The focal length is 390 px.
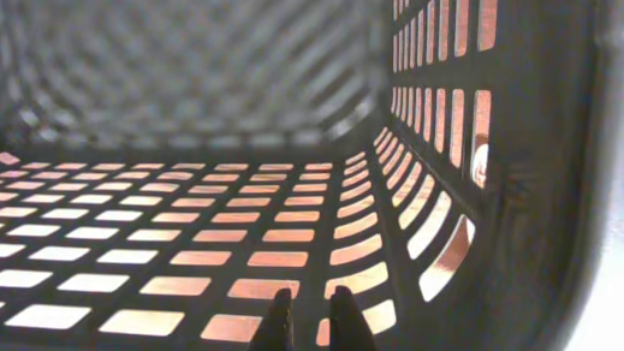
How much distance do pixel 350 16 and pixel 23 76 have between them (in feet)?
0.97

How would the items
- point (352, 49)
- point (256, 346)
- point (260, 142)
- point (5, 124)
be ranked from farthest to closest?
point (5, 124), point (260, 142), point (352, 49), point (256, 346)

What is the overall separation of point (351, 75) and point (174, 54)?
14.9 cm

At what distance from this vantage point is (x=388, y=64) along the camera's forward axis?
296 mm

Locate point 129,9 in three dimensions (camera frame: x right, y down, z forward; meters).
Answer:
(-0.152, -0.139, 0.321)

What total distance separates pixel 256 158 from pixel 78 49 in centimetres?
18.2

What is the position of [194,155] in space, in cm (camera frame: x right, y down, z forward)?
(-10.2, -1.7, 34.1)

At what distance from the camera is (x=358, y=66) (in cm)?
30.2

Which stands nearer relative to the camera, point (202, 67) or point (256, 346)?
point (256, 346)

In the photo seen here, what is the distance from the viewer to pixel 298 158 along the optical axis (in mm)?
327

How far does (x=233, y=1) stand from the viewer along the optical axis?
1.006ft

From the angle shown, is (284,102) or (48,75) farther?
(48,75)

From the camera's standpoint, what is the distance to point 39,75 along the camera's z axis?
0.35 meters

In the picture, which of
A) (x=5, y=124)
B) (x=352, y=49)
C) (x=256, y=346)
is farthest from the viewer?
(x=5, y=124)

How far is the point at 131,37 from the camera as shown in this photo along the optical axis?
32.7cm

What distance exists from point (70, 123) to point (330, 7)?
0.830 ft

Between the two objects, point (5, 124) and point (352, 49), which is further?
point (5, 124)

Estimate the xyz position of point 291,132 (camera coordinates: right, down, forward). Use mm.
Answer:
(-17, -35, 323)

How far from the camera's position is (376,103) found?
30.6 centimetres

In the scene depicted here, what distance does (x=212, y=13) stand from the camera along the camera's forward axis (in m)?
0.31

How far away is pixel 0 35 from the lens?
13.55 inches

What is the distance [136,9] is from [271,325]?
0.33 metres

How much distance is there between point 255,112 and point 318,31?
8.2cm
